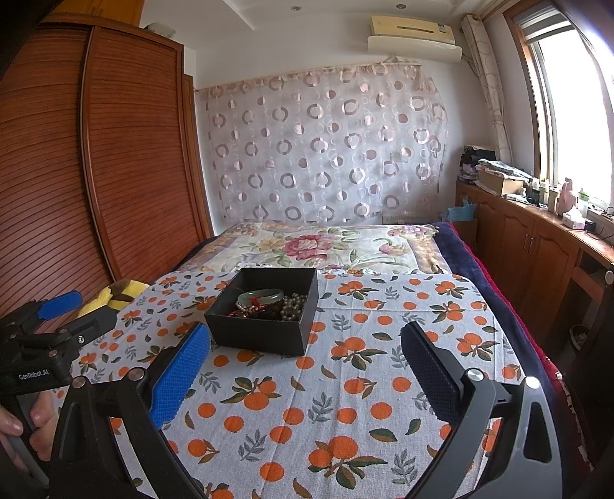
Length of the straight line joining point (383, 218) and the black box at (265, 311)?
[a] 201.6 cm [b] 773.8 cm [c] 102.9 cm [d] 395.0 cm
a
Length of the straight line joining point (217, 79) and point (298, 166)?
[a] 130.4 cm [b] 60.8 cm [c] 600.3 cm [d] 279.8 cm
a
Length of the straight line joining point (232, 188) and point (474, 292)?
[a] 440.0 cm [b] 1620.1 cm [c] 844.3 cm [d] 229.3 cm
d
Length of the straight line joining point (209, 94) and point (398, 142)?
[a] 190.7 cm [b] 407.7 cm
a
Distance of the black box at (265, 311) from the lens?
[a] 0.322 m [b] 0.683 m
a
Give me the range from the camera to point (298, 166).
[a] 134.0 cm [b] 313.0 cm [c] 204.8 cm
c
